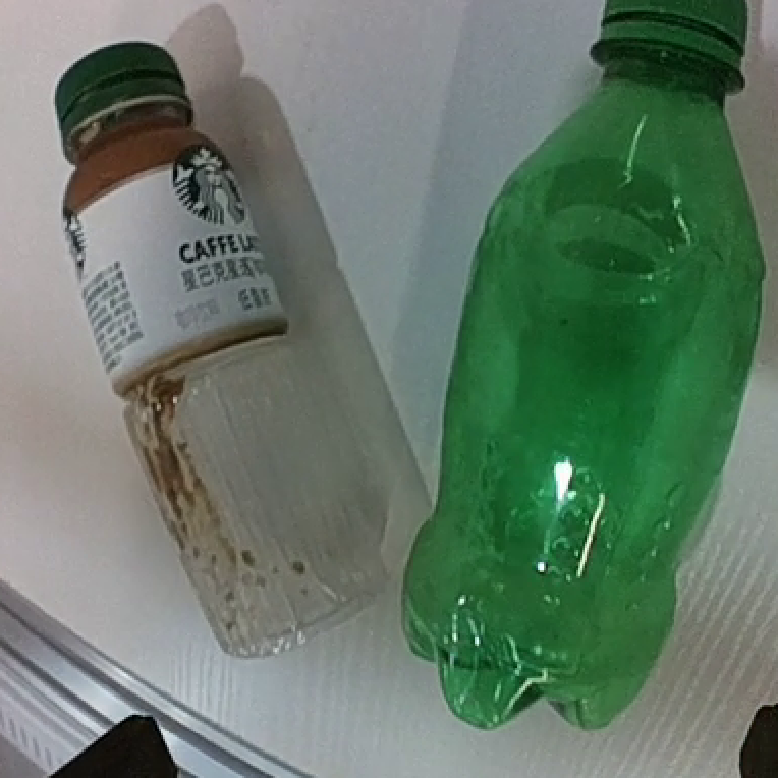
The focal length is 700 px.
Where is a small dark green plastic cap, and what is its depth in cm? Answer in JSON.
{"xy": [671, 5], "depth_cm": 11.4}
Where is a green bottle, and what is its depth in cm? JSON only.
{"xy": [616, 286], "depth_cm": 11.7}
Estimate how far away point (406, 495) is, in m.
0.198
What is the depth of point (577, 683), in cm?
13.0
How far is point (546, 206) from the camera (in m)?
0.123
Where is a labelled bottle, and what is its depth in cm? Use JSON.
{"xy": [271, 499], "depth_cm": 16.4}
